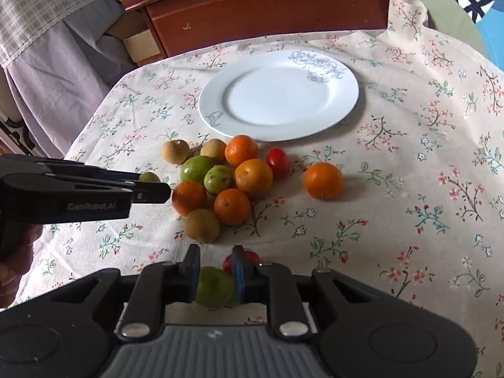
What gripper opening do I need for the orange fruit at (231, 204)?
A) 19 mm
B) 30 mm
B)

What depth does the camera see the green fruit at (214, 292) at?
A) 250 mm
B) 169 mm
B)

